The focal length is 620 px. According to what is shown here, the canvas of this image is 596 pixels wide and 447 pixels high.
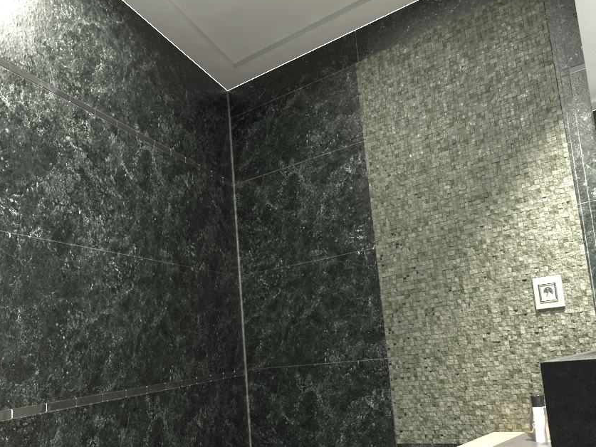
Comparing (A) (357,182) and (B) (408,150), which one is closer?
(B) (408,150)

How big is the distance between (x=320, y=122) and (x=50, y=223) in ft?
5.19

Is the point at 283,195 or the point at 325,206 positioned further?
the point at 283,195

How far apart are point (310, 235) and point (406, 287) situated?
2.30 ft

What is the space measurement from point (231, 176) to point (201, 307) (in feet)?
3.08

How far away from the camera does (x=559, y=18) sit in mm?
2512

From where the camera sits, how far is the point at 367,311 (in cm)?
310

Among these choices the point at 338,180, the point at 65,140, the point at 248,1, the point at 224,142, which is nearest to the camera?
the point at 65,140

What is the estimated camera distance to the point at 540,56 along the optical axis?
2556mm

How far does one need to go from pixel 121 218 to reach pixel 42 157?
475 millimetres

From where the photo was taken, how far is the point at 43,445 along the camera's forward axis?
83.9 inches

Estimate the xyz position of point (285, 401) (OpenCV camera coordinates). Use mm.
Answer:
(-69, 982, 3454)

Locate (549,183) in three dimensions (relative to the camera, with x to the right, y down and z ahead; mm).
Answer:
(1043, -170, 2477)

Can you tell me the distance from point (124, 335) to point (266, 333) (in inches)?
43.7

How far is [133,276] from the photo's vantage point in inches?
108

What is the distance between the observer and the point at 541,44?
2.56 m

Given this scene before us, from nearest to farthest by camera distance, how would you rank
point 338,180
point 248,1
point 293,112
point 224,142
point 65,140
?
point 65,140 → point 248,1 → point 338,180 → point 293,112 → point 224,142

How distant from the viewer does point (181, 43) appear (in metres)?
3.41

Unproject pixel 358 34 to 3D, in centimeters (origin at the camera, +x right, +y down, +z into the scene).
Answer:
(32, -100, 330)

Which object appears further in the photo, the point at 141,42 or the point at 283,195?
the point at 283,195

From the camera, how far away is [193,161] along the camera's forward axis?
3443 millimetres

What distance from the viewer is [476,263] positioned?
8.83 ft

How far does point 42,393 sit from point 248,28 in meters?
2.04
